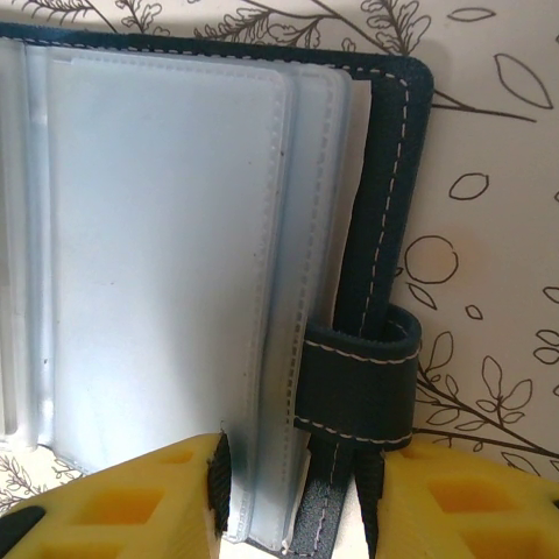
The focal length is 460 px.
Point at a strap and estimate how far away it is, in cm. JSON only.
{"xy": [358, 383], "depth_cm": 7.4}
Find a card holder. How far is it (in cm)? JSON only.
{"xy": [401, 82], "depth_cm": 7.1}
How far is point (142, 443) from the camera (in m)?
0.103
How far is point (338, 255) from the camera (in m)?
0.077
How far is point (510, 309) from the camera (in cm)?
7.7
